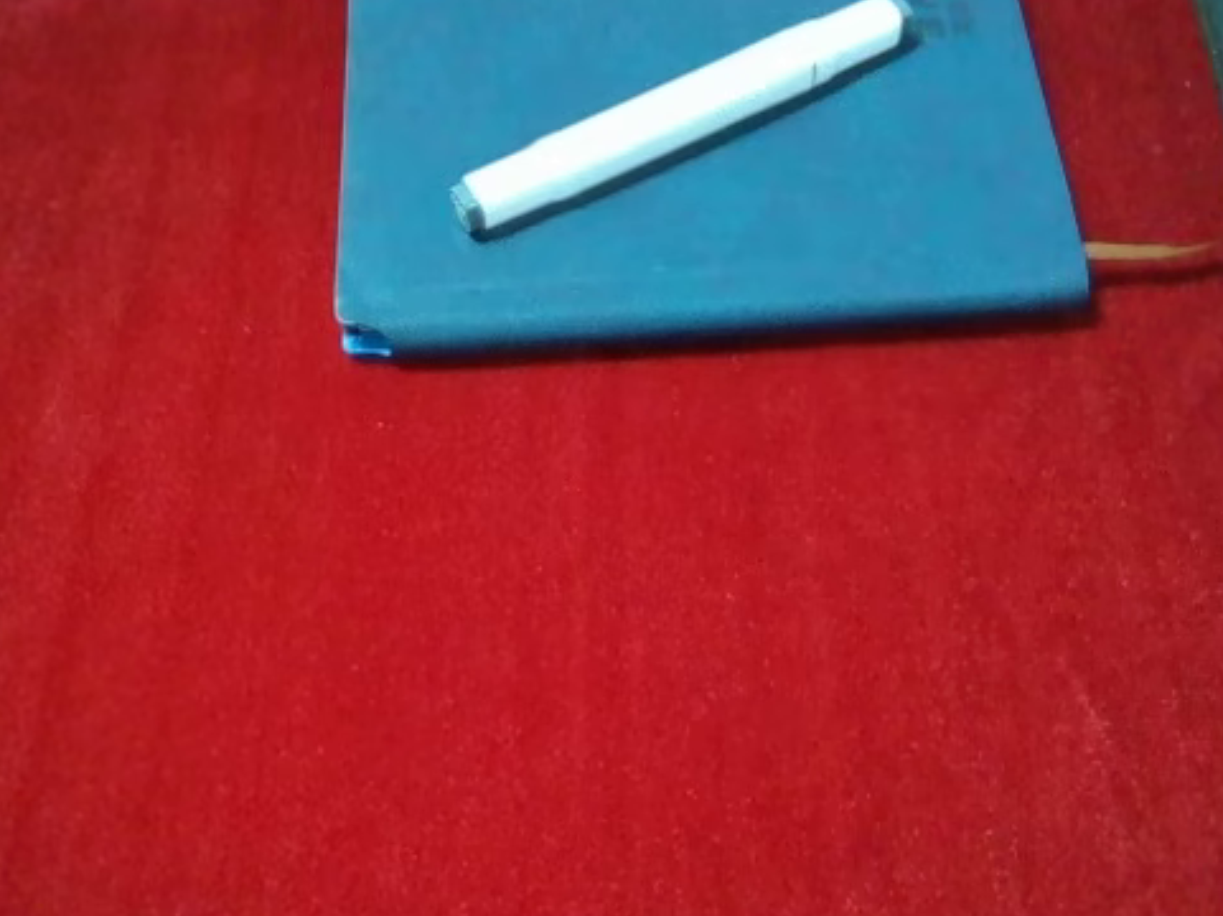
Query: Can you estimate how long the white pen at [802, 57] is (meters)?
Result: 0.153 m
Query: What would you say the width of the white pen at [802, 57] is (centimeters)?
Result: 1.8 cm
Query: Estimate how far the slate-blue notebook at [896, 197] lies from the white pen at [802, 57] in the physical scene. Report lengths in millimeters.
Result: 52 mm
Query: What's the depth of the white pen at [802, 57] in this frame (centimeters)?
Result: 45.8 cm
